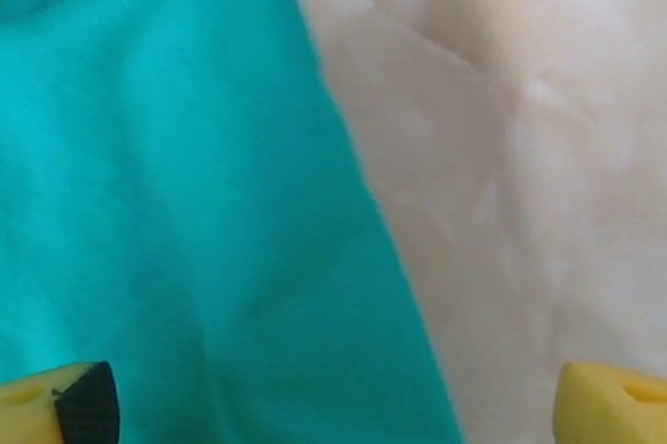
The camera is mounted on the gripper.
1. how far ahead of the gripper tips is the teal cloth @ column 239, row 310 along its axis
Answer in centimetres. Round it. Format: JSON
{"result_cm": 4}
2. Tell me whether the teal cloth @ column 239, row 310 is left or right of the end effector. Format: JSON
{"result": "left"}
